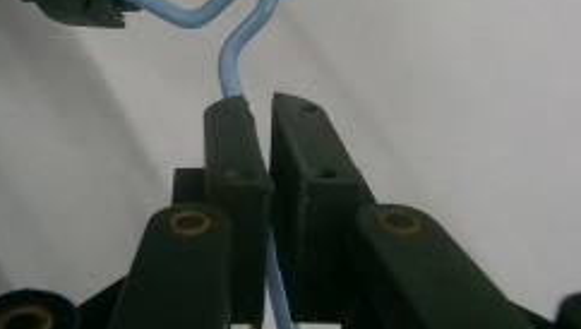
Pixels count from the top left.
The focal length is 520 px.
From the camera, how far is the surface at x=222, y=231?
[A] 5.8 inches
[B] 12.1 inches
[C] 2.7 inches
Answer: C
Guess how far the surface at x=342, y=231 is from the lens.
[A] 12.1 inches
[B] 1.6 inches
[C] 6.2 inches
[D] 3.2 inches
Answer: D
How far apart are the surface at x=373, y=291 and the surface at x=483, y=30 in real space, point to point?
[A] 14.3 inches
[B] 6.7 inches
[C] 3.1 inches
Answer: B
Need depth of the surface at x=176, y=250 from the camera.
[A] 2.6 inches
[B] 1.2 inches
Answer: A
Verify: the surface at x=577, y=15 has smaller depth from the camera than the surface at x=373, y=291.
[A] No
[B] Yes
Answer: A
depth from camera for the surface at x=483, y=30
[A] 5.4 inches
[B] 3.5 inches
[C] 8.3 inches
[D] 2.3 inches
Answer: C
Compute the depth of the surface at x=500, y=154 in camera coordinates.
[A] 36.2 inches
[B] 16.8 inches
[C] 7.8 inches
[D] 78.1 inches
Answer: C
